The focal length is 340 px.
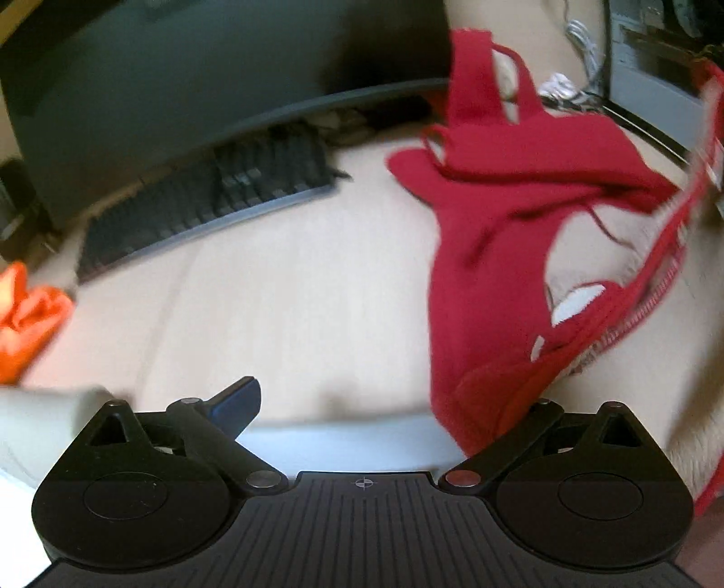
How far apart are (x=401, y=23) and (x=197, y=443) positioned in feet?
1.473

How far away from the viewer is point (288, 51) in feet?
1.043

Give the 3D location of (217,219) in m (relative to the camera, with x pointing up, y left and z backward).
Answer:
(0.101, 0.181, -0.383)

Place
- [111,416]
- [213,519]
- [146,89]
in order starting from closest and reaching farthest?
[213,519] → [111,416] → [146,89]

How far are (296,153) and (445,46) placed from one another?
243mm

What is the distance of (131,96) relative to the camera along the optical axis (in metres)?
0.308

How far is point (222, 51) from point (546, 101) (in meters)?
0.511

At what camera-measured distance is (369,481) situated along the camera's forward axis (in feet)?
0.203

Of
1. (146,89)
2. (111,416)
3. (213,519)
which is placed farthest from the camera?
(146,89)

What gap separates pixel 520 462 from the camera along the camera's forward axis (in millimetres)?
67

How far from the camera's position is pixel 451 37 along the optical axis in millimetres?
320

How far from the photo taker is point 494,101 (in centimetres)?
35.7

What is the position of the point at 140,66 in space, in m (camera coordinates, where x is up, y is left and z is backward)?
(0.299, 0.286, -0.282)

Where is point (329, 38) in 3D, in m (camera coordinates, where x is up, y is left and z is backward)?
(0.314, 0.041, -0.315)

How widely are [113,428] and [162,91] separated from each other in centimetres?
43.2

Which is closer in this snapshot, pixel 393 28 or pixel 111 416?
pixel 111 416

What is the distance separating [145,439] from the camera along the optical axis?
0.066 meters

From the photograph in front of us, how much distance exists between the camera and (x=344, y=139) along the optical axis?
1.568ft

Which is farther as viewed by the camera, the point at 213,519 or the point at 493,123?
the point at 493,123

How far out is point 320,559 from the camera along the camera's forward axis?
1.58 inches

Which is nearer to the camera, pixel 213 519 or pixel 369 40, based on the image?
pixel 213 519

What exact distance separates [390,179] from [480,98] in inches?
6.43

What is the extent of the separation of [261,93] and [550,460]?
443 mm
